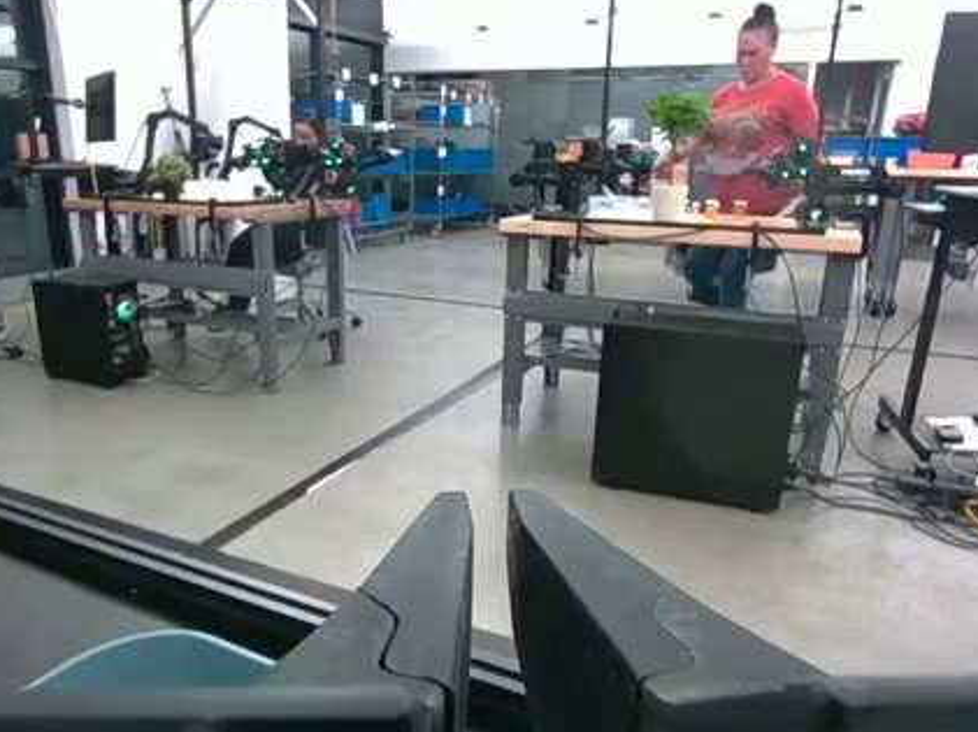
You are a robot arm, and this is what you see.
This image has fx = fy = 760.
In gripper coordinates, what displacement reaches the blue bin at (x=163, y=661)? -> Left by 103 mm / down by 120 mm / forward by 116 mm.
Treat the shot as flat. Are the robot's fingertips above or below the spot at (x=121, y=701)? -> Above.
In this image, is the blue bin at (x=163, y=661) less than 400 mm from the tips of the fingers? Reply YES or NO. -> YES.
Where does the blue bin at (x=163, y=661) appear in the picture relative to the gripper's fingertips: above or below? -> Below.
